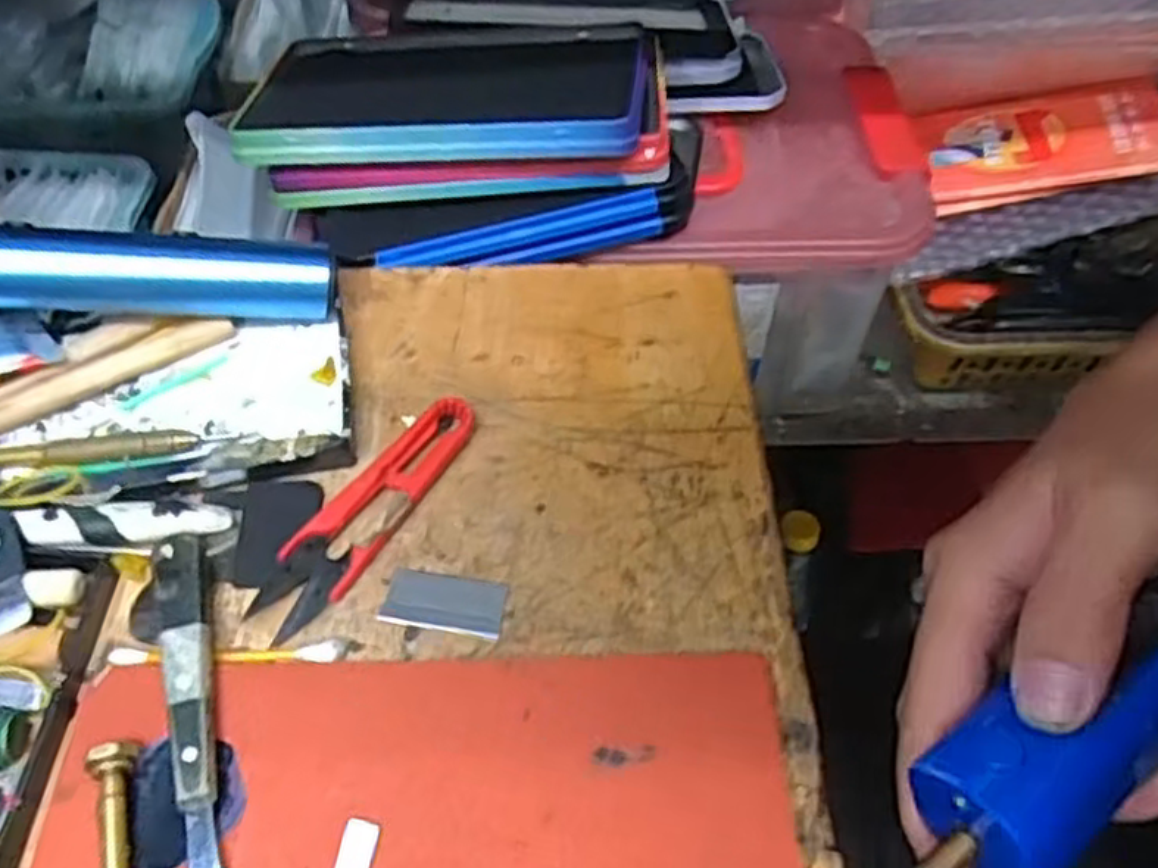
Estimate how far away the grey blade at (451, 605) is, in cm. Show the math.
Edge pixels: (385, 593), (505, 613)
True span ≈ 3.9 cm
Span in the image = sqrt((505 - 385)^2 + (613 - 593)^2) = 122 px
Focal length ≈ 980 px
Distance from the camera = focal length * true span / span in the image = 980 * 3.9 / 122 = 31.3 cm
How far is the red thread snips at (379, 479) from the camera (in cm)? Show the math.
Edge pixels: (246, 618), (464, 400)
True span ≈ 10.4 cm
Span in the image = sqrt((464 - 246)^2 + (618 - 400)^2) = 308 px
Distance from the camera = focal length * true span / span in the image = 980 * 10.4 / 308 = 33.1 cm
